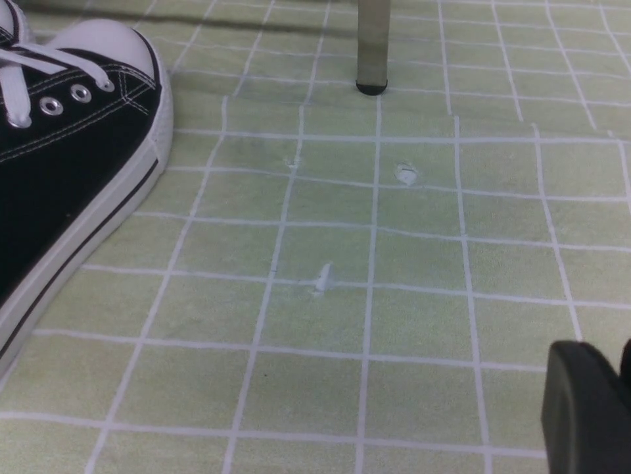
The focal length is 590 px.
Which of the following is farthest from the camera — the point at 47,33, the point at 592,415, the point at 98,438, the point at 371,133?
the point at 47,33

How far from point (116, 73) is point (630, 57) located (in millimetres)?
420

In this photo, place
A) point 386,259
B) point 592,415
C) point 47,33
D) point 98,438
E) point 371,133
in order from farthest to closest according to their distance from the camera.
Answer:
point 47,33 → point 371,133 → point 386,259 → point 98,438 → point 592,415

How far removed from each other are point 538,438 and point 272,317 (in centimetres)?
13.0

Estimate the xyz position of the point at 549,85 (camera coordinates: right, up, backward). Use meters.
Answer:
(0.184, 0.119, -0.462)

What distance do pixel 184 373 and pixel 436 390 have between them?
0.111m

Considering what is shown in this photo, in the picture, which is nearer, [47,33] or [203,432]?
[203,432]

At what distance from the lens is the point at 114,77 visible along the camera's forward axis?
1.088ft

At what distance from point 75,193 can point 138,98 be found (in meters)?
0.075

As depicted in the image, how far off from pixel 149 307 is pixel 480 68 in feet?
1.099

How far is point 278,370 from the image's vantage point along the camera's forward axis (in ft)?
0.874

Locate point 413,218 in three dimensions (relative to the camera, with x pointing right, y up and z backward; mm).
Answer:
(57, 11, -343)

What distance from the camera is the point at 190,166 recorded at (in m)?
0.377

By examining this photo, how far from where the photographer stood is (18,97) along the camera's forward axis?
281mm

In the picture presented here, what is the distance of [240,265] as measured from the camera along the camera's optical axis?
0.314 metres

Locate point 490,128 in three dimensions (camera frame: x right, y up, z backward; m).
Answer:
(0.123, 0.077, -0.415)

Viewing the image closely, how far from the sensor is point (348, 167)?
1.243 feet

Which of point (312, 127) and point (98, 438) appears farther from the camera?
point (312, 127)

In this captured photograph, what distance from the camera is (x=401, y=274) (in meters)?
0.310

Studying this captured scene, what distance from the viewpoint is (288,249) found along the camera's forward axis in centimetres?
32.3

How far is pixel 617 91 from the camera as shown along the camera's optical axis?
0.456m

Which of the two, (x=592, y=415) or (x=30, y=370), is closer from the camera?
(x=592, y=415)

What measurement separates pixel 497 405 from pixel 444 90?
0.275 meters
